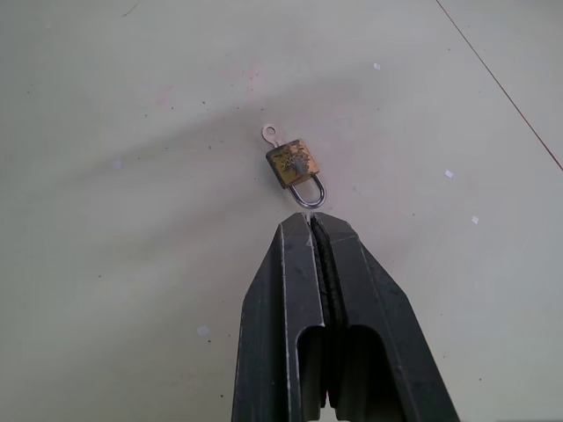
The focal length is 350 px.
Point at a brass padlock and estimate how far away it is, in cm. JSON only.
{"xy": [294, 166], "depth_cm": 18.9}
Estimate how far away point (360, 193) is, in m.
0.204
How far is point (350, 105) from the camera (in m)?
0.229
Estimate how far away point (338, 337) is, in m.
0.062
